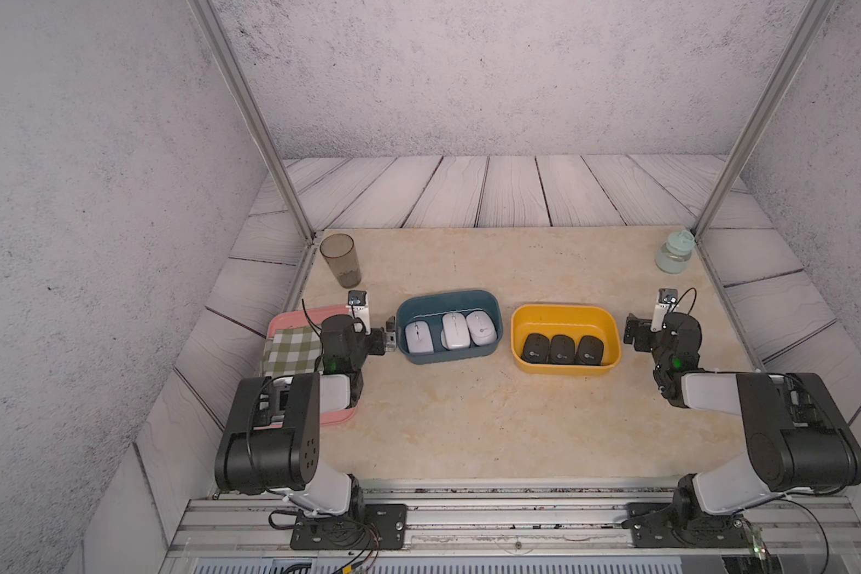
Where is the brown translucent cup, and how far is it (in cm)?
(337, 249), 101.3 cm
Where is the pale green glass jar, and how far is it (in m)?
(672, 257), 1.091 m
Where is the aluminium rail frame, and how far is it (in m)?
(525, 528), 0.755 m
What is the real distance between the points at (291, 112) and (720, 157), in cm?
109.1
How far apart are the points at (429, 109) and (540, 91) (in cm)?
26.5
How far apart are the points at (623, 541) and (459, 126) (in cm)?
93.5
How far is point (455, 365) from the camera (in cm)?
96.7
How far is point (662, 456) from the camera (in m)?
0.830
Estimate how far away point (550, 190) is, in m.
1.173
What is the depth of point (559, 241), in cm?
123.0
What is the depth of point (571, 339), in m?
0.991
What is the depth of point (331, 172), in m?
1.121
